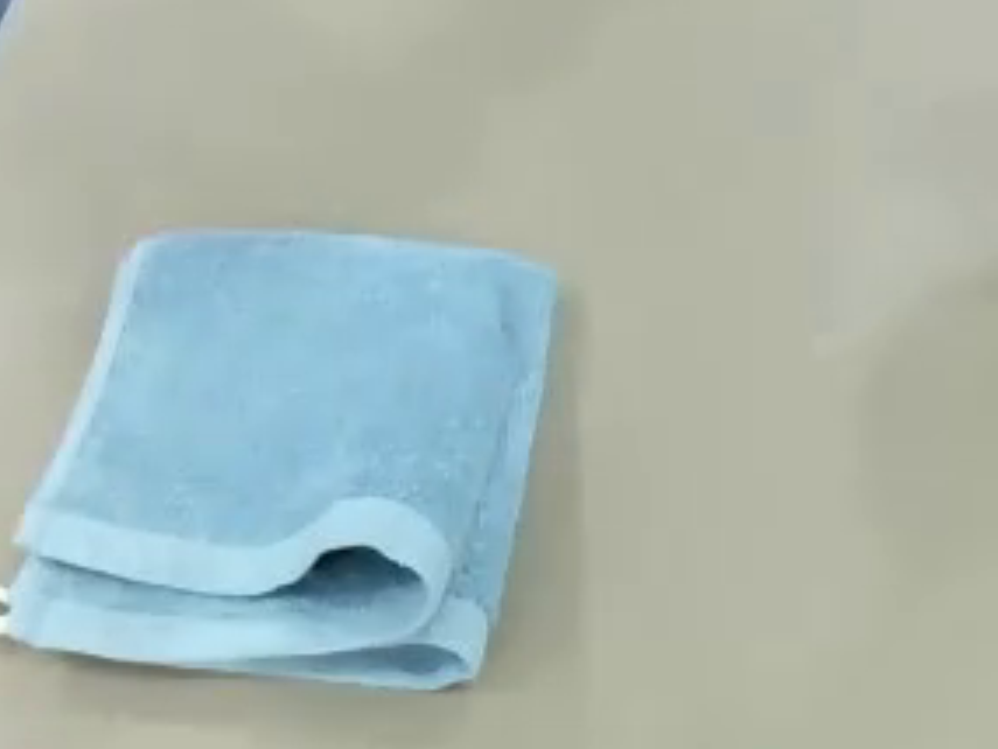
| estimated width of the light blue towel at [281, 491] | 17.0 cm |
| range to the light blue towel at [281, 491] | 45.0 cm |
